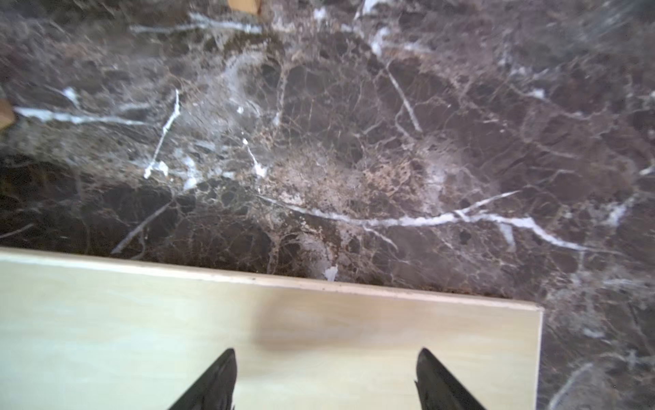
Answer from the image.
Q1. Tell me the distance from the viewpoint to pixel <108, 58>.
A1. Roughly 14.5 cm from the viewpoint.

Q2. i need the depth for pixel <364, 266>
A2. It's roughly 14.8 cm from the lens.

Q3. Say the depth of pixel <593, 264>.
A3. It's roughly 15.8 cm from the lens.

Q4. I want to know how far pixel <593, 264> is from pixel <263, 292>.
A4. ~22.4 cm

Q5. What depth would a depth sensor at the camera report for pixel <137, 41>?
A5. It's about 14.7 cm away.

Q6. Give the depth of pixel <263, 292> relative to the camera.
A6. 14.0 cm or so.

